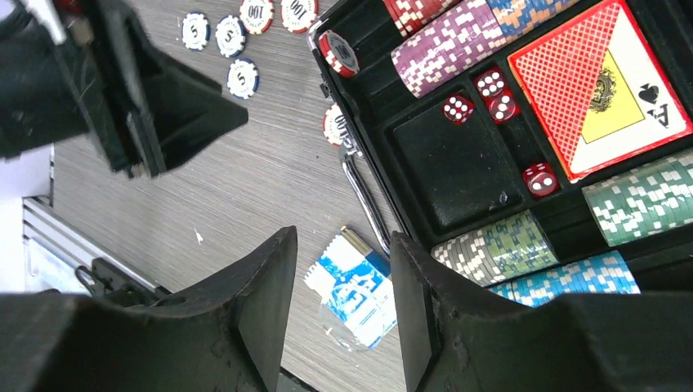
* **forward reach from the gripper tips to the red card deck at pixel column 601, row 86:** 0.104 meters
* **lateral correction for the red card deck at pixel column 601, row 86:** 0.155 meters right
